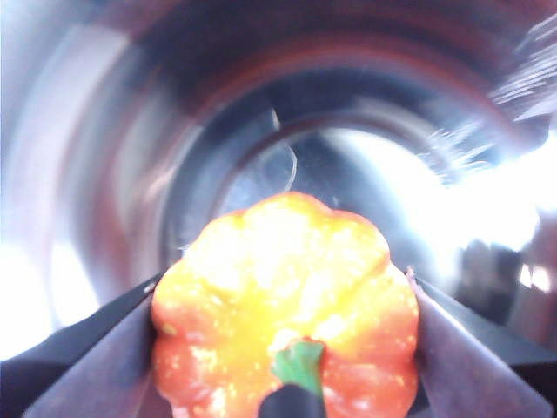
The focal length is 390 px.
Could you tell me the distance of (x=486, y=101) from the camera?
0.182 metres

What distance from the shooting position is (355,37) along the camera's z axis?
0.179 meters

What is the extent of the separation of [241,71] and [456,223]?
0.450 feet

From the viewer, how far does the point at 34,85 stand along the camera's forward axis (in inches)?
5.41

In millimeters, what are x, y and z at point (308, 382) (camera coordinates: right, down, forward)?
(5, 35, 80)

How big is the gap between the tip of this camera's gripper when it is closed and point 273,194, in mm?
90

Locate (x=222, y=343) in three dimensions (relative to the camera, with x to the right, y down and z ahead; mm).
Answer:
(-16, 34, 97)

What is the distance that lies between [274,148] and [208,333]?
0.137 m

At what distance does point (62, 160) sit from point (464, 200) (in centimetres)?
19.4

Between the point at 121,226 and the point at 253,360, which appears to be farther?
the point at 121,226

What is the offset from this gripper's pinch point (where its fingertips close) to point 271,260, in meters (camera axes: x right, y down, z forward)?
(-0.003, -0.013, -0.036)

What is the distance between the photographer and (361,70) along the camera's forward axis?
19.1 cm

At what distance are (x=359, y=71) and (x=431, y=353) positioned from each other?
0.448ft

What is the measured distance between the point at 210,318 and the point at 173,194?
0.116 meters

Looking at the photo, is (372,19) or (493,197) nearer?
(372,19)

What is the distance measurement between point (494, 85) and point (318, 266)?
0.132 metres

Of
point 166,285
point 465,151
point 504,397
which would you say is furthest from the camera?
point 465,151

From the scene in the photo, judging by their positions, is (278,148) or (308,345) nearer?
(308,345)

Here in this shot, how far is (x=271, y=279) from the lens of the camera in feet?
0.316

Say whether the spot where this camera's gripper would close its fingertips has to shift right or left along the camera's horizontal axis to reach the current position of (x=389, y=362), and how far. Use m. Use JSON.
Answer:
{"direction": "right", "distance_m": 0.026}

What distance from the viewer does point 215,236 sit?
0.103 metres

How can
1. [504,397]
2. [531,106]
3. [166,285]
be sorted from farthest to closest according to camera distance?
[531,106] > [166,285] > [504,397]

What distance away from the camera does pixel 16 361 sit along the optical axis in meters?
0.064

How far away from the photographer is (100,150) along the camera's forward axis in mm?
170

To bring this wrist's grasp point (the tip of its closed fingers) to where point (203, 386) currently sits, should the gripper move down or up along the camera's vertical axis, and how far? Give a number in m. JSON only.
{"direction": "down", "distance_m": 0.017}

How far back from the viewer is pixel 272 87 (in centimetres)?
19.8

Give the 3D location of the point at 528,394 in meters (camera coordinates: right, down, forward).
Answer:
(0.045, 0.034, 0.072)
